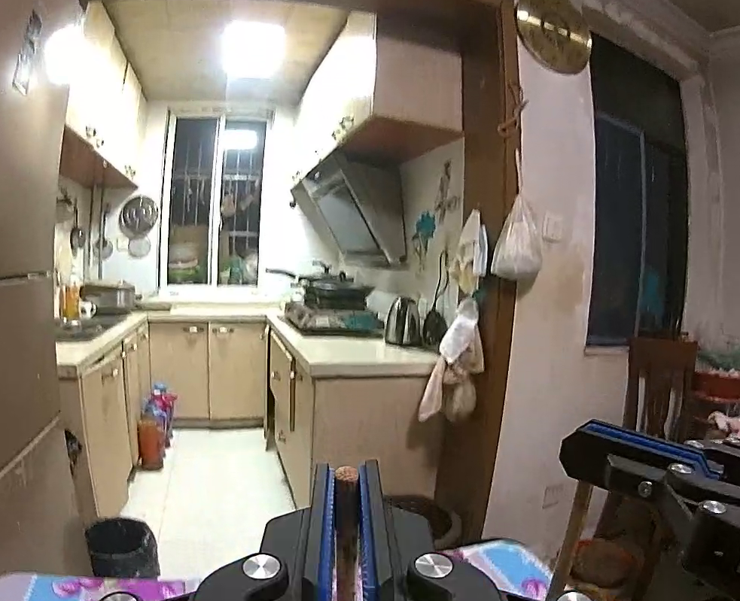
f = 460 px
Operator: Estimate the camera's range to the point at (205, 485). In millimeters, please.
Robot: Its depth is about 2120 mm.
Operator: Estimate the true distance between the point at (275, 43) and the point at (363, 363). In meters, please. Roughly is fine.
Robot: Looks like 1.82 m.
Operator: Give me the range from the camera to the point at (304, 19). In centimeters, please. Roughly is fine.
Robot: I'd estimate 197 cm.
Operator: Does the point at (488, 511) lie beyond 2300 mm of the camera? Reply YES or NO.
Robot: NO
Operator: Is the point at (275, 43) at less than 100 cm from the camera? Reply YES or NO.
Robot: NO
